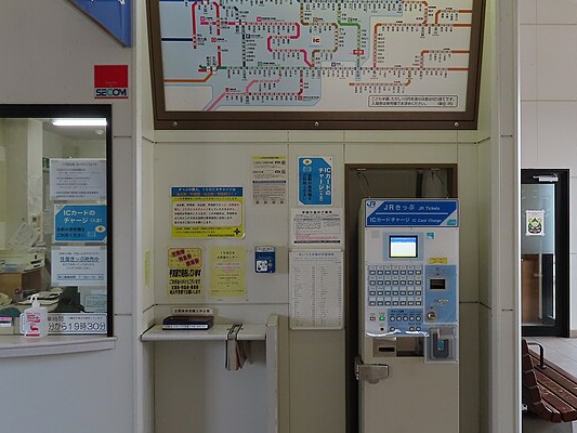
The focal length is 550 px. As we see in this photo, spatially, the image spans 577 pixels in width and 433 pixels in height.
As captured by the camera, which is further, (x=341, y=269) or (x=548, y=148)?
(x=548, y=148)

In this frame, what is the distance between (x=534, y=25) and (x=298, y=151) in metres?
5.27

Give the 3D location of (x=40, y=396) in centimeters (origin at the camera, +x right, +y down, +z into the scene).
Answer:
(-132, 96, 304)

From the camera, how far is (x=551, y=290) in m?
7.11

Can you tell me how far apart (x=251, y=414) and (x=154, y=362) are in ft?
2.13

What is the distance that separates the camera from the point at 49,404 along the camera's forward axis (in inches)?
119

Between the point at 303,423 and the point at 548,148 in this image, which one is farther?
the point at 548,148

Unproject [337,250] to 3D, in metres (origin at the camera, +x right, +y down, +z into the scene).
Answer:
(0.29, 0.20, 3.26)

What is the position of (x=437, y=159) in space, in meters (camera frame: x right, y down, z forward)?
(0.91, -0.35, 3.28)

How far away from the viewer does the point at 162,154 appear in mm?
3320

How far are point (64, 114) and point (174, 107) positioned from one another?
59 centimetres

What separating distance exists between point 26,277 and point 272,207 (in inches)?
56.6

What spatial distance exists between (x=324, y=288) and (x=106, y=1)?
1900 millimetres

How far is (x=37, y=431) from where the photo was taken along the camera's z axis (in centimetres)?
303

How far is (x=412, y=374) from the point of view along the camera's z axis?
2996 mm

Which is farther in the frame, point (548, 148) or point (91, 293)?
point (548, 148)

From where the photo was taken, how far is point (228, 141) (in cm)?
329

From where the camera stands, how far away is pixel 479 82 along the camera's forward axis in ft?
10.5

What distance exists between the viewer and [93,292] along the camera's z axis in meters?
3.14

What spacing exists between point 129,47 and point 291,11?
0.93m

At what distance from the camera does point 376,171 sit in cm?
359
